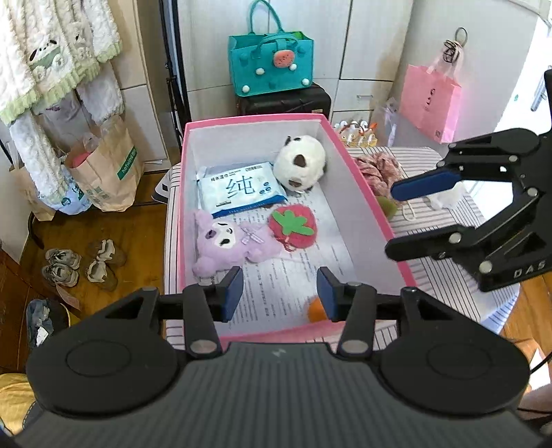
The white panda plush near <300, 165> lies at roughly 0.341 m from the camera.
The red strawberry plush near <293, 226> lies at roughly 0.322 m from the camera.
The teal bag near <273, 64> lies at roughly 0.775 m from the camera.
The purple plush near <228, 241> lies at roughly 0.295 m from the camera.
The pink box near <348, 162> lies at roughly 0.308 m from the camera.
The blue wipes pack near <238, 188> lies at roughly 0.378 m from the camera.
